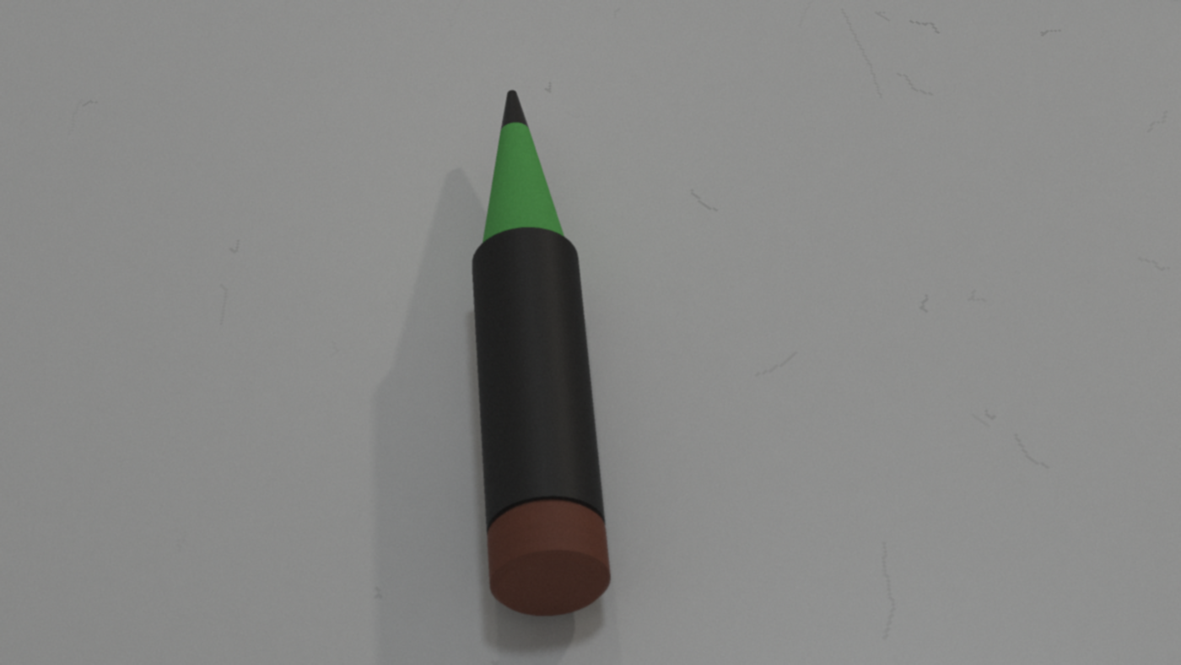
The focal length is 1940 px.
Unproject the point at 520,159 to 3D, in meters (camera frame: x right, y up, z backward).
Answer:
(-0.012, 0.029, -0.326)

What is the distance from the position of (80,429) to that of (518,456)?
7.6cm

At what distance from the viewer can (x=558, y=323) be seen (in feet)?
0.984

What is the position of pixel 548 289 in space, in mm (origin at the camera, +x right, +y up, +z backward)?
(-7, 7, -303)

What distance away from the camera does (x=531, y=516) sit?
0.277 meters

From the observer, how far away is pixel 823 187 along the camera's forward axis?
1.106 ft

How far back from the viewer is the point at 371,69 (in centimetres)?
36.0

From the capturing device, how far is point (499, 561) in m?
0.276

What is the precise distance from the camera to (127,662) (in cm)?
28.5

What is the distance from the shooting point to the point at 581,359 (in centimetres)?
29.9

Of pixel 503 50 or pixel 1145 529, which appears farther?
pixel 503 50

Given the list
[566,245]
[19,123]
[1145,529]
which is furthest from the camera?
[19,123]

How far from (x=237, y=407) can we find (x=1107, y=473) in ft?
0.450

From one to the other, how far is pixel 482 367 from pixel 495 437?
15 millimetres

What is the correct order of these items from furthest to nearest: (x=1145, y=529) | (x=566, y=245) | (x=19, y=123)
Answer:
(x=19, y=123) > (x=566, y=245) > (x=1145, y=529)

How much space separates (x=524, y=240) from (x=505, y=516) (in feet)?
0.166

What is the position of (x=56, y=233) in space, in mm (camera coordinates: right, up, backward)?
(-93, 17, -338)

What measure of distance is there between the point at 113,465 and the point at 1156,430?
164mm

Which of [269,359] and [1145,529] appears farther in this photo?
[269,359]

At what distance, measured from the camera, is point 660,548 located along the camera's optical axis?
293mm

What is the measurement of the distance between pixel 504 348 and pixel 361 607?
0.044 meters

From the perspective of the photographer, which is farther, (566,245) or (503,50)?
(503,50)

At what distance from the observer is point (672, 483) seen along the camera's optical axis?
0.300 m
